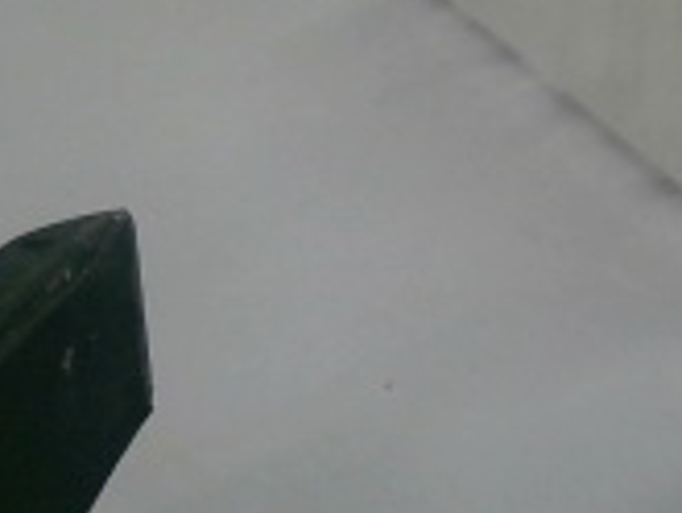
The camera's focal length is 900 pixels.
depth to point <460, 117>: 10.4 inches
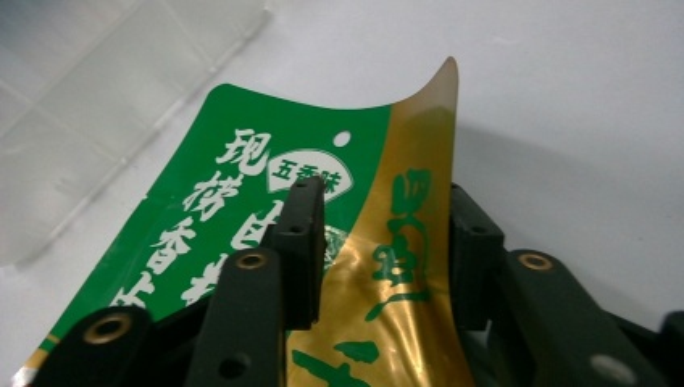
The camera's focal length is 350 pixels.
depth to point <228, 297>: 2.4 inches
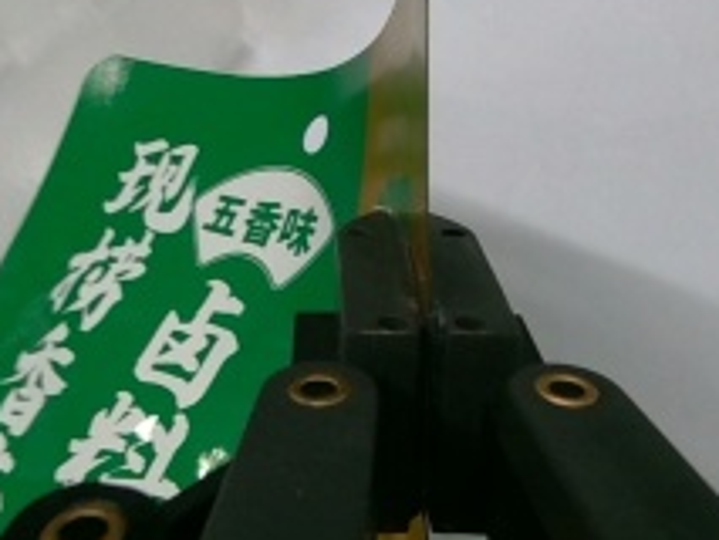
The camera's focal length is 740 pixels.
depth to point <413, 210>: 4.3 inches
